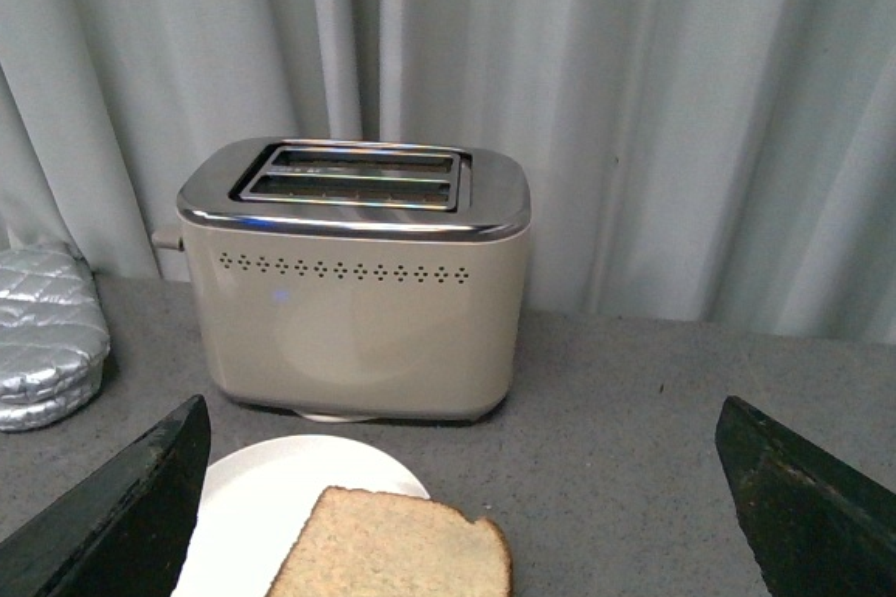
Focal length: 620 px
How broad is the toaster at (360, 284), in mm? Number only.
236
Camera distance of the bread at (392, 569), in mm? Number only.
355
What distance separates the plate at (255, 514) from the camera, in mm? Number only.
420
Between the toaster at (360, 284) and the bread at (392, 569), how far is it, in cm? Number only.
18
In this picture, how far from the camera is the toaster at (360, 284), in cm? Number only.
42
